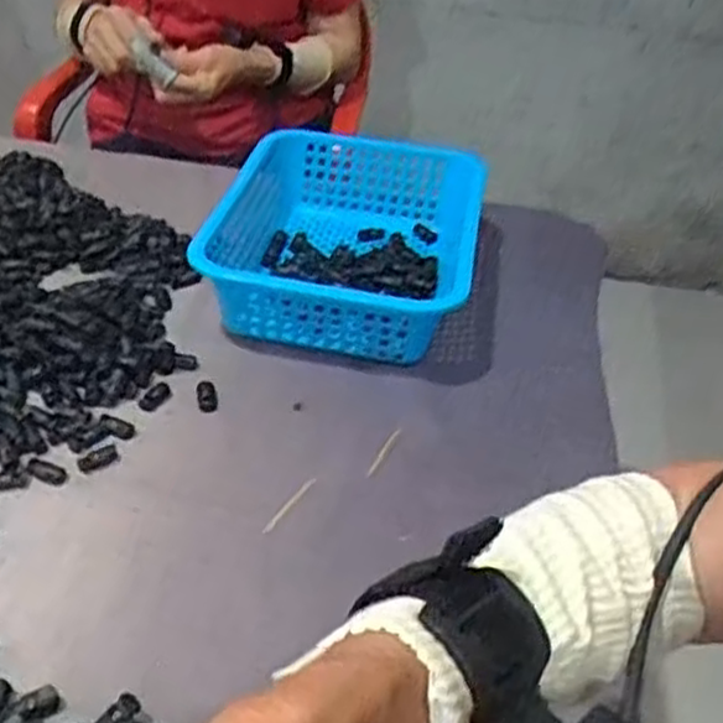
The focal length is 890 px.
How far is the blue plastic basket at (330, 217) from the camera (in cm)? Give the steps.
Edge pixels: (188, 247), (477, 247)
Physical size ≈ 26.0 cm
Apparent size = 477 - 188 = 289 px
Depth = focal length · physical size / apparent size = 890 · 26.0 / 289 = 80.1 cm
